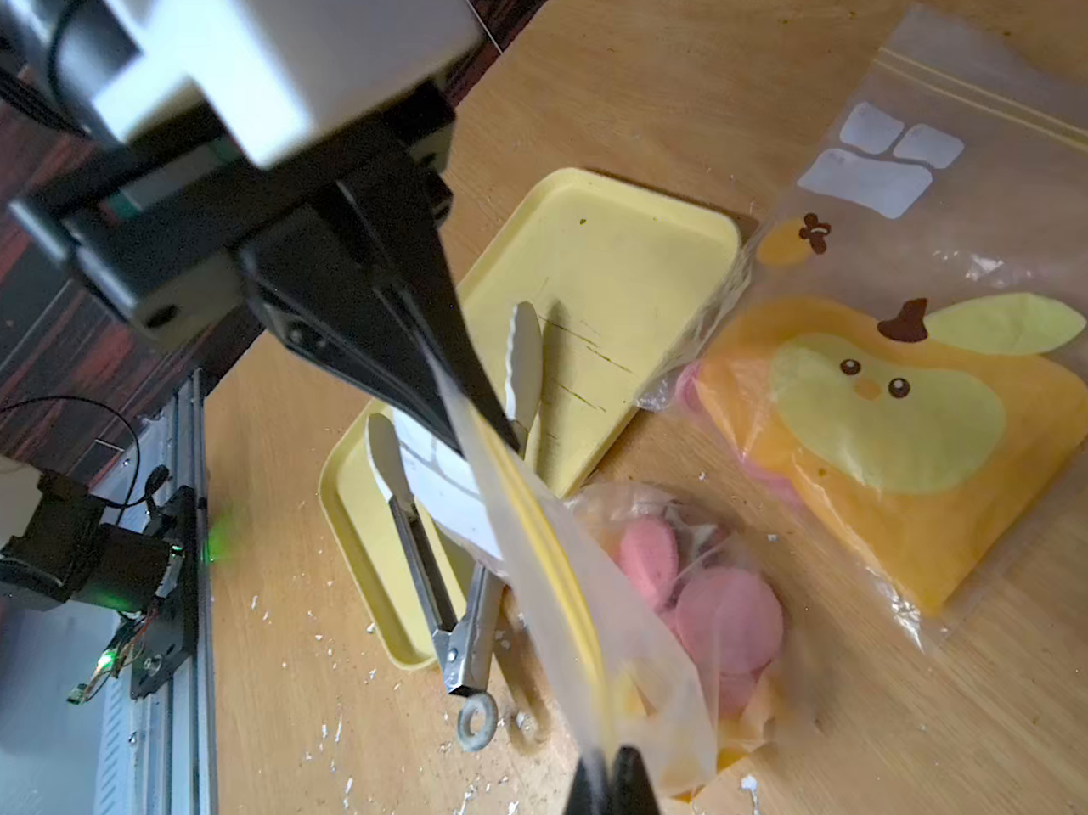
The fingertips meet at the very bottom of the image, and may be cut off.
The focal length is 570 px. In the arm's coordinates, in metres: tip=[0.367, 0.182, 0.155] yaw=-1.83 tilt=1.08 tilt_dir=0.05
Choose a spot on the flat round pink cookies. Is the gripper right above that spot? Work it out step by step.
Flat round pink cookies: pixel (728, 616)
Going straight down, the gripper lands at: (797, 803)
Offset right in the image ≈ -0.014 m
Offset up in the image ≈ 0.060 m
Image right, in the arm's axes = (cos(yaw), sin(yaw)) = (cos(-1.83), sin(-1.83)) = (-0.256, -0.967)
Image up, in the arm's axes = (-sin(yaw), cos(yaw)) = (0.967, -0.256)
Move = offset right · image right + offset up · image up = -0.014 · (-0.256, -0.967) + 0.060 · (0.967, -0.256) = (0.062, -0.002) m
New position = tip + move = (0.367, 0.182) + (0.062, -0.002) = (0.429, 0.180) m
Length of the move = √(0.062² + (-0.002)²) = 0.062 m
Lined up (within 0.02 m)? 0.062 ≥ 0.02, so no
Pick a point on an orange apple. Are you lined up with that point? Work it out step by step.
Orange apple: pixel (919, 408)
Going straight down, the gripper lands at: (797, 803)
Offset right in the image ≈ 0.070 m
Offset up in the image ≈ 0.118 m
Image right, in the arm's axes = (cos(yaw), sin(yaw)) = (cos(-1.83), sin(-1.83)) = (-0.256, -0.967)
Image up, in the arm's axes = (-sin(yaw), cos(yaw)) = (0.967, -0.256)
Move = offset right · image right + offset up · image up = 0.070 · (-0.256, -0.967) + 0.118 · (0.967, -0.256) = (0.096, -0.098) m
New position = tip + move = (0.367, 0.182) + (0.096, -0.098) = (0.463, 0.084) m
Length of the move = √(0.096² + (-0.098)²) = 0.137 m
Lined up (within 0.02 m)? 0.137 ≥ 0.02, so no
